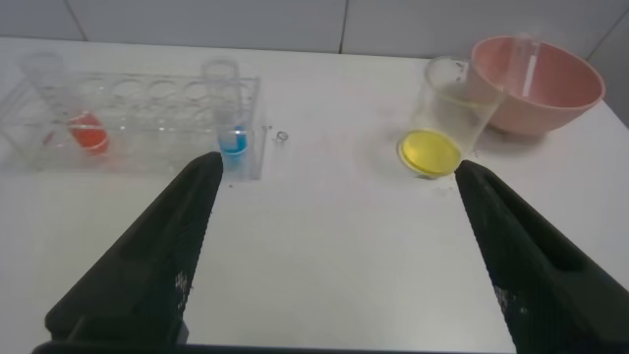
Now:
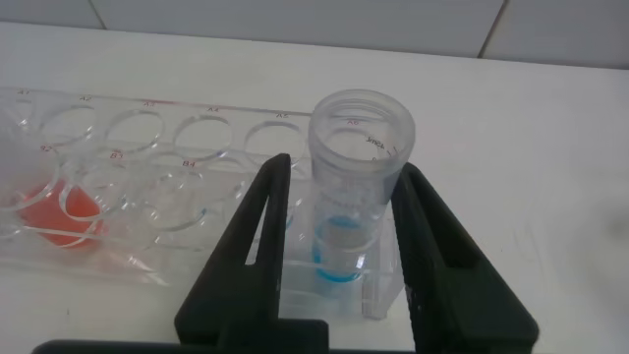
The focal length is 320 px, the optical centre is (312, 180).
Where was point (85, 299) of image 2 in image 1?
[99, 184]
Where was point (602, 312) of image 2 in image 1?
[371, 171]
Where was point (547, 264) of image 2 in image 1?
[350, 154]
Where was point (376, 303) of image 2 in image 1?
[258, 175]
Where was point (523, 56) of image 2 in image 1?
[364, 51]
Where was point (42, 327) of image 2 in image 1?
[77, 197]
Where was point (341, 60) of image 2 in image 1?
[250, 58]
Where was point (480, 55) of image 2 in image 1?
[340, 52]
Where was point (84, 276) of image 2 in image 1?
[96, 175]
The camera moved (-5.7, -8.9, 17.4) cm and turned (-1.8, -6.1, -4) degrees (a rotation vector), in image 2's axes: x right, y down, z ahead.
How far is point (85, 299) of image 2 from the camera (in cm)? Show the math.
In image 1: (99, 184)
Lens distortion: small
Without the rotation = (99, 184) rotated by (1.8, 6.1, 4) degrees = (145, 161)
Parallax in y = 161 - 299 = -138 px
Pixels from centre = 161 - 180 = -19 px
Depth = (focal length × move down - pixels from centre × move ahead) / parallax = (320 × (-8.9) - (-19) × 17.4) / (-138) = (-2848 - (-330.6)) / (-138) = -2517.4 / (-138) = 18.2 cm
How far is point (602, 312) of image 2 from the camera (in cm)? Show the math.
In image 1: (371, 171)
Lens distortion: small
Without the rotation = (371, 171) rotated by (1.8, 6.1, 4) degrees = (408, 166)
Parallax in x = 408 - 602 = -194 px
Pixels from centre = 408 - 312 = 96 px
Depth = (focal length × move right - pixels from centre × move ahead) / parallax = (320 × (-5.7) - 96 × 17.4) / (-194) = (-1824 - 1670.4) / (-194) = -3494.4 / (-194) = 18.0 cm
